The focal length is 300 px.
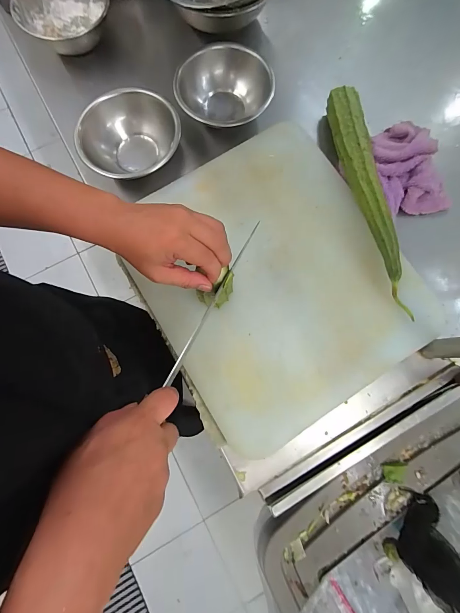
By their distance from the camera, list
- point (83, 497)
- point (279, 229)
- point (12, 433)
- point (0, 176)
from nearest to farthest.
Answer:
point (12, 433) → point (83, 497) → point (0, 176) → point (279, 229)

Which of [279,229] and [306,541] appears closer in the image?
[279,229]

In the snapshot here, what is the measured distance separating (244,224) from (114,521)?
0.36 m

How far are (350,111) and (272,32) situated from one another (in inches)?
9.73

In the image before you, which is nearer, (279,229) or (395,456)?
(279,229)

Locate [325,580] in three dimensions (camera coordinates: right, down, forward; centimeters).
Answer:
(14.8, 42.3, 49.3)

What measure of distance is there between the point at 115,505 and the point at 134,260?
19.5 cm

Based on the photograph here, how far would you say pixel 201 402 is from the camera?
417mm

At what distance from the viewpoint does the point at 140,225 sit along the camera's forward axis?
0.27m

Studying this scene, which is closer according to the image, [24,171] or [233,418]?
[24,171]

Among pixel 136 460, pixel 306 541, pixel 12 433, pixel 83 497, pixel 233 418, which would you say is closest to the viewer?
pixel 12 433

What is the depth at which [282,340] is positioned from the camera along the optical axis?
412 millimetres

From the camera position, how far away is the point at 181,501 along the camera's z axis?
3.884 ft

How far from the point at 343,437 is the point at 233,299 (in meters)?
0.24

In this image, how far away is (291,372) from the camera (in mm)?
400

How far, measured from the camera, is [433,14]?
0.63 meters

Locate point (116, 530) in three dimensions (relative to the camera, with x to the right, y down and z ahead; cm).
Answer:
(-6.9, 13.4, 18.9)

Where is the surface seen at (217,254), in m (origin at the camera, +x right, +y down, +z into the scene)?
(-0.013, -0.053, 0.297)

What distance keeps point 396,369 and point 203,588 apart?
1.23m

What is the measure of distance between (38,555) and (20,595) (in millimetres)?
16

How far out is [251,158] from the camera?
0.45 m

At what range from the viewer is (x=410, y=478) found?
51.0cm

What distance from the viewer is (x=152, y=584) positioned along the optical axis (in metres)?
1.17
